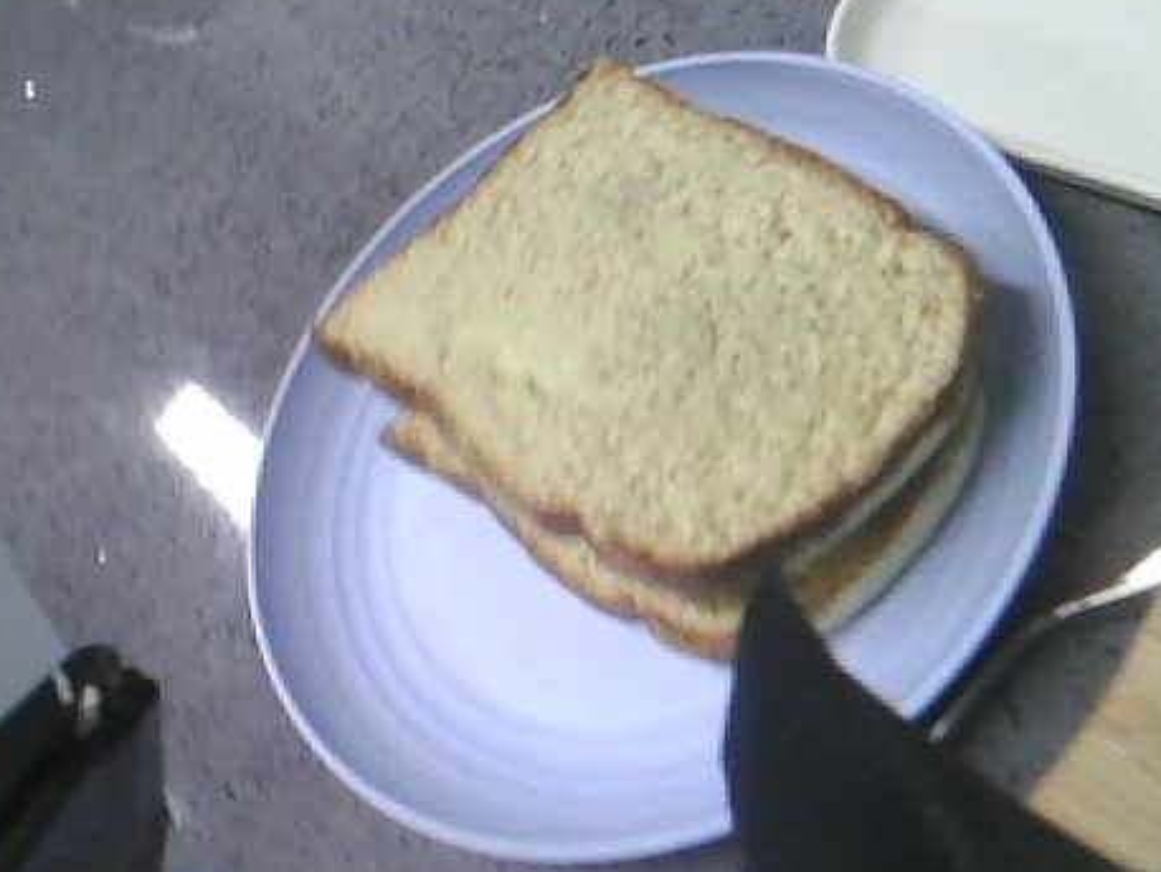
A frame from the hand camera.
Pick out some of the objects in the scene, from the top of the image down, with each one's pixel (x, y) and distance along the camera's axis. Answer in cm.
- bread sandwich: [683, 353]; 26.7 cm
- light blue plate: [409, 640]; 34.4 cm

